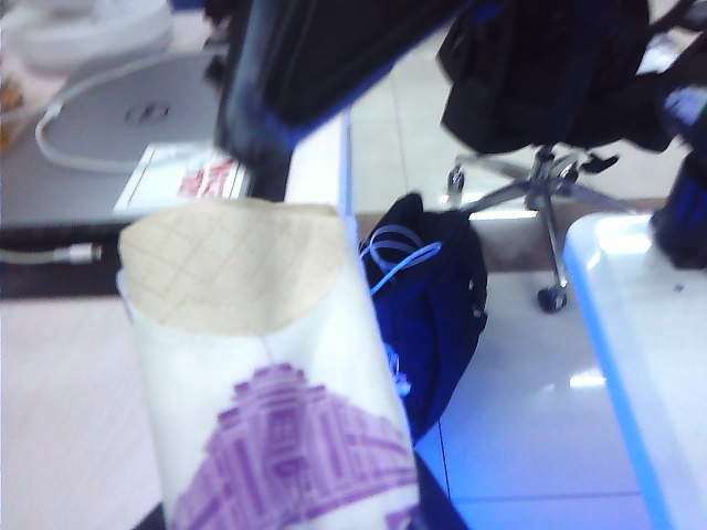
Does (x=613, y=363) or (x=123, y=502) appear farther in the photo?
(x=613, y=363)

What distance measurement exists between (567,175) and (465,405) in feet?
2.152

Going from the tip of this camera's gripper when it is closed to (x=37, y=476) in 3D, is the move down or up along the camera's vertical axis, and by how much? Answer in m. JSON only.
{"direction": "down", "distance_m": 0.069}

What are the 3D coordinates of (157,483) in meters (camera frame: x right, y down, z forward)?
(-0.101, 0.107, 0.249)

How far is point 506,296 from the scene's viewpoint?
4.129 ft

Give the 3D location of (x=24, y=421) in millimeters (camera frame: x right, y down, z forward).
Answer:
(-187, 86, 277)

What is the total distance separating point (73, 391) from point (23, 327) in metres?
0.072

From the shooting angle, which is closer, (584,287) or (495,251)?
(584,287)

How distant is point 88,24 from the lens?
0.608 meters

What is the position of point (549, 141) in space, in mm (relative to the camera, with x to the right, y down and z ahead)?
(331, -221, 893)

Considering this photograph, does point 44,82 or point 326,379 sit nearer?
point 326,379

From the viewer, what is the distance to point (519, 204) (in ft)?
4.806

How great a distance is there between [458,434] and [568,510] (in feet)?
0.745

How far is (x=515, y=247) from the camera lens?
1378 millimetres

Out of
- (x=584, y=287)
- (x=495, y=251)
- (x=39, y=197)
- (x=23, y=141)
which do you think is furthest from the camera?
(x=495, y=251)

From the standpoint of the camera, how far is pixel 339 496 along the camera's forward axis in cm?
7.7

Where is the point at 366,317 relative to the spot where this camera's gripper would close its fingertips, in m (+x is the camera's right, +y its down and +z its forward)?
(0.010, -0.028, 0.002)

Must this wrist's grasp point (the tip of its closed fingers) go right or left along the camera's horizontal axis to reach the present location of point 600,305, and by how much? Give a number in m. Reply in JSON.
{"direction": "right", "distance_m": 0.159}

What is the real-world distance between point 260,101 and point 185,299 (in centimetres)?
3.8

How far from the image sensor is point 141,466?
0.256 metres

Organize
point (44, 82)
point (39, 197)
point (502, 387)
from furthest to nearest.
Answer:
point (502, 387) > point (44, 82) > point (39, 197)

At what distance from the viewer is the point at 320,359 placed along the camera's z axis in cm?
8.8

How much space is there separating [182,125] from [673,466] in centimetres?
44.3

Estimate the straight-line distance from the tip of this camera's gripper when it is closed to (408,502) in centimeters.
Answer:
2.3

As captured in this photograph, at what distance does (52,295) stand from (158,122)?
0.197 m

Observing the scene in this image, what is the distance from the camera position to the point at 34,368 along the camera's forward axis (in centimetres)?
30.3

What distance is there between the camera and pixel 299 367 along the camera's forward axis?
0.086 m
